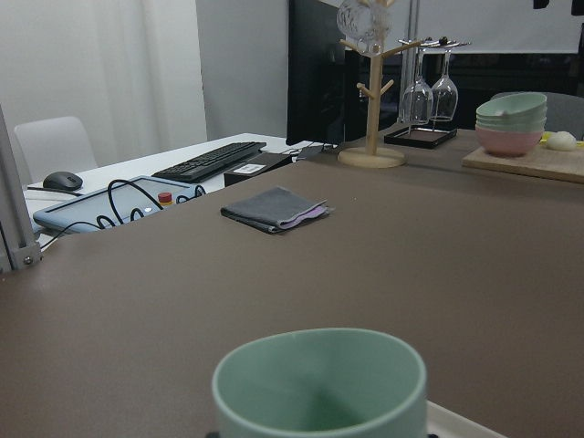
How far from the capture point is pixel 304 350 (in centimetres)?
16.8

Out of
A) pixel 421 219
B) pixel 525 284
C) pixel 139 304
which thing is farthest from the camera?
pixel 421 219

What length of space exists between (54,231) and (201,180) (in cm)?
41.2

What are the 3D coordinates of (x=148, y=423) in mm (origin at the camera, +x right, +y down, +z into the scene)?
(-98, 137, 287)

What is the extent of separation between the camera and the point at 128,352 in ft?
1.163

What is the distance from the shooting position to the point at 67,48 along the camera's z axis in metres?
2.287

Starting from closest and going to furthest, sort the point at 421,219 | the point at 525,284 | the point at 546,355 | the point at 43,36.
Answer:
the point at 546,355 < the point at 525,284 < the point at 421,219 < the point at 43,36

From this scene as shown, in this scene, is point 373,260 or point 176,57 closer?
point 373,260

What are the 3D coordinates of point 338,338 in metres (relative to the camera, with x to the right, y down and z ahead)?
(0.018, 0.046, 0.167)

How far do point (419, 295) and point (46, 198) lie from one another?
0.949 meters

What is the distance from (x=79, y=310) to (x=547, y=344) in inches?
16.79

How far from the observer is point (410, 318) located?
395mm

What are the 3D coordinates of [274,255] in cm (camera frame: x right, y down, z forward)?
(-2.2, 4.2, 51.9)

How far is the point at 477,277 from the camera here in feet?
1.524

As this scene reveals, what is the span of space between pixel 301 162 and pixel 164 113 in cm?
178.8

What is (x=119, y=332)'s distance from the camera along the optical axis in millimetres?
380

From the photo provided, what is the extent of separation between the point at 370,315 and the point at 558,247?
0.294 meters

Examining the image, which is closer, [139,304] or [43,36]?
[139,304]

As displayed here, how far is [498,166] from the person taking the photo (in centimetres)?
85.0

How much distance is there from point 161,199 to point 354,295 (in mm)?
581

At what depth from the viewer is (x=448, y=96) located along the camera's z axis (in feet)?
3.757

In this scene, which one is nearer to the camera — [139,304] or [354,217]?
[139,304]

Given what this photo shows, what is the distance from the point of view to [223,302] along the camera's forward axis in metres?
0.424
